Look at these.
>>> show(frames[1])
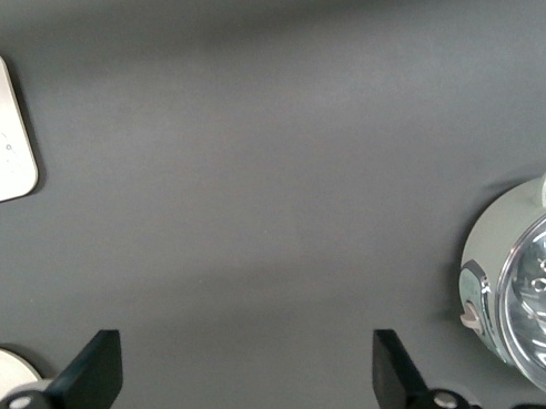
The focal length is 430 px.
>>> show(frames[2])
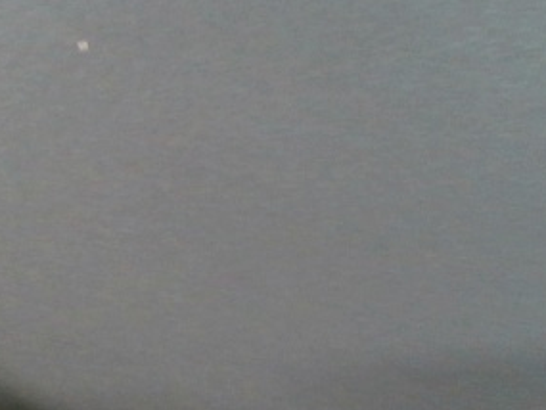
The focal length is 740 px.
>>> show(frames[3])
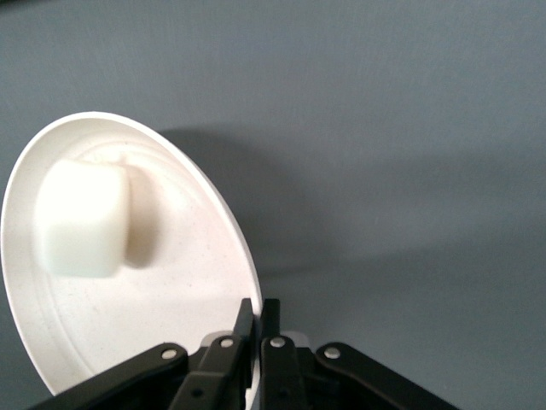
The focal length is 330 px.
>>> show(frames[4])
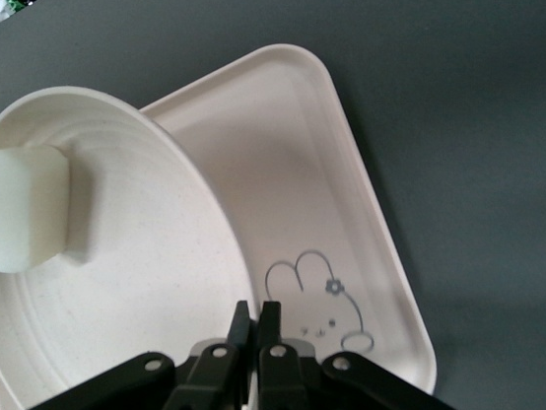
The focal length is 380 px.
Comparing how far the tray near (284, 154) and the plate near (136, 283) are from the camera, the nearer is the plate.
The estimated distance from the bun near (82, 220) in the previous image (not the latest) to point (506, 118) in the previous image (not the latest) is 27.8cm.
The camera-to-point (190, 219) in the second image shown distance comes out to 17.3cm.
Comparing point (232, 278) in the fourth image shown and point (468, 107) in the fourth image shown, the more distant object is point (468, 107) in the fourth image shown.
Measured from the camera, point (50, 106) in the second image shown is 17.2cm away.
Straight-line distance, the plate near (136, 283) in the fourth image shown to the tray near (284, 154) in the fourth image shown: 11.0cm.
